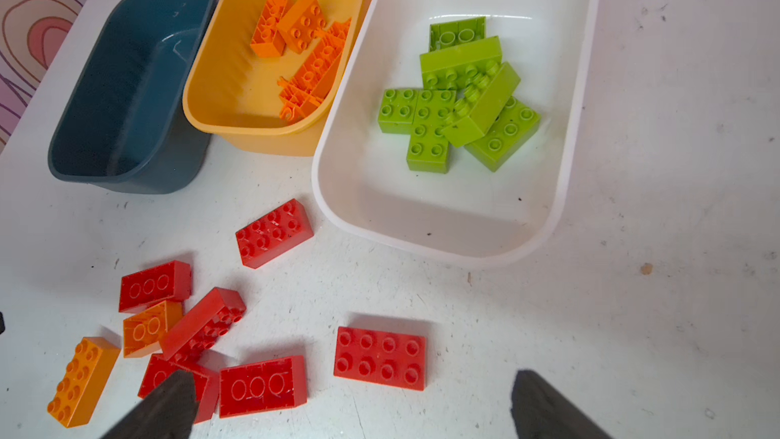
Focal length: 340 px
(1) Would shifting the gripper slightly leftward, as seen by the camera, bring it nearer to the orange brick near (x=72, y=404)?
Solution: yes
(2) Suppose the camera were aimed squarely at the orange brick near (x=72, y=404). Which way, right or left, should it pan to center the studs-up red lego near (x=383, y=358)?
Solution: right
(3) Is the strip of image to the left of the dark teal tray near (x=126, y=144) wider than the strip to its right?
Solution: no
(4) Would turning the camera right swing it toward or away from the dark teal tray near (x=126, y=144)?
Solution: away from
